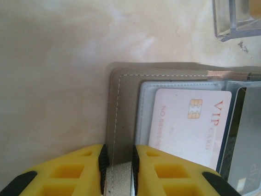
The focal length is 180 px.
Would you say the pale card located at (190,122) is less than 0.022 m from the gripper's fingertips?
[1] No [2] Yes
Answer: 1
